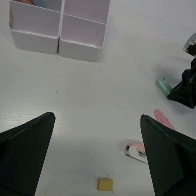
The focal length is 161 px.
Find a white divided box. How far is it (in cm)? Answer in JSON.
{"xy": [80, 38], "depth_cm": 38.9}
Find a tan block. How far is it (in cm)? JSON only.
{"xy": [105, 184], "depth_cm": 35.1}
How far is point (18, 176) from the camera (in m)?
0.09
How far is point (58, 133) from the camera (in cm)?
35.3
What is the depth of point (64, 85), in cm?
37.8
